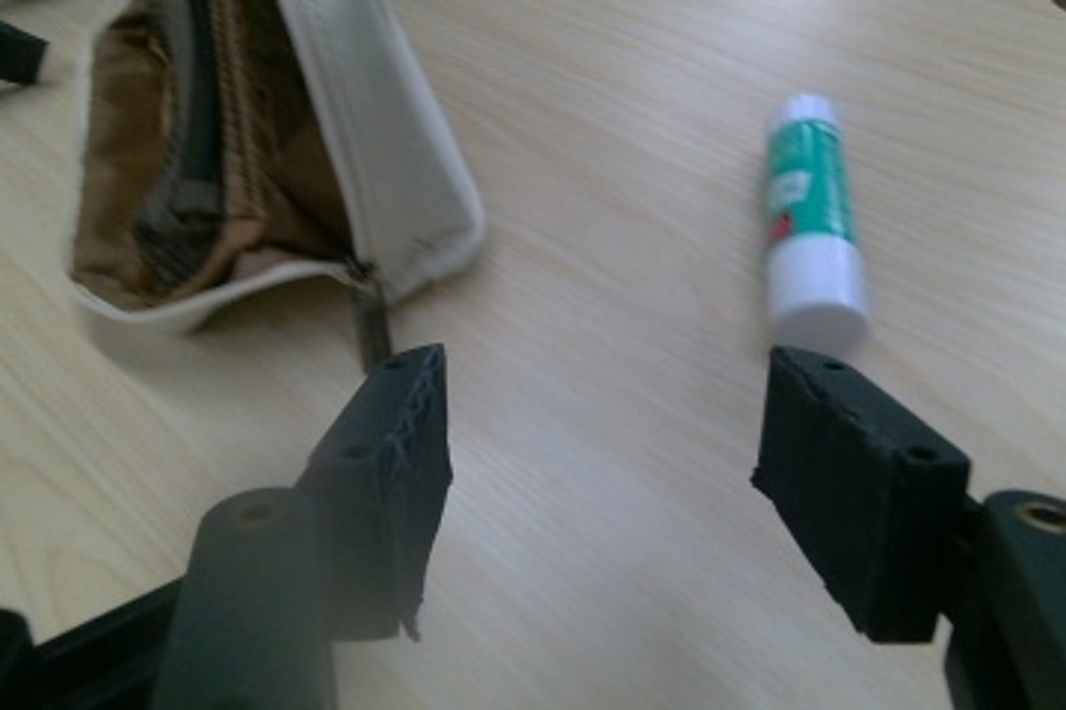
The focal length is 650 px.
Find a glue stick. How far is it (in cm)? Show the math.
Location: (815, 270)
Endpoints: (768, 224), (851, 224)
Size in pixels = 851 - 768 = 83 px
Real size ~ 2.3 cm
Depth = focal length * real size / size in pixels = 650 * 2.3 / 83 = 18.0 cm
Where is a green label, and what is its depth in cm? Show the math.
Location: (809, 211)
Endpoints: (769, 184), (846, 181)
Size in pixels = sqrt((846 - 769)**2 + (184 - 181)**2) = 77 px
Real size ~ 2.3 cm
Depth = focal length * real size / size in pixels = 650 * 2.3 / 77 = 19.4 cm
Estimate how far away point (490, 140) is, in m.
0.256
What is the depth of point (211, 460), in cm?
17.7
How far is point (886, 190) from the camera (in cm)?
23.1
